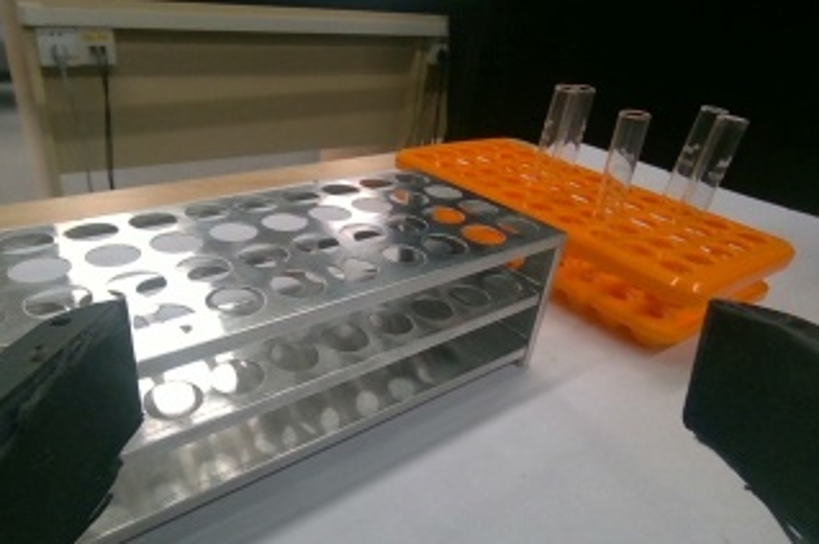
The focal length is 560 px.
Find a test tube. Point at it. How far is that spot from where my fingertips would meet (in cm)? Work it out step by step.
Where the fingertips would meet: at (401, 318), depth ≈ 11.2 cm
Test tube: at (573, 96), depth ≈ 33.8 cm
Forward = object depth - fingertip depth = 33.8 - 11.2 = 22.6 cm
Right of the fingertips ≈ 12.6 cm
Down from the fingertips ≈ -13.1 cm
Total distance = √(forward² + right² + down²) = √(22.6² + 12.6² + (-13.1)²) = 29.0 cm
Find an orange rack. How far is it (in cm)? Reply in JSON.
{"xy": [658, 255], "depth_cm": 30.2}
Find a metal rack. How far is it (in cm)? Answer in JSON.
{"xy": [329, 298], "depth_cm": 18.3}
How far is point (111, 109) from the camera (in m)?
1.45
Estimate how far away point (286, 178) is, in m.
0.57
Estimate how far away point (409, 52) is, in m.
1.81
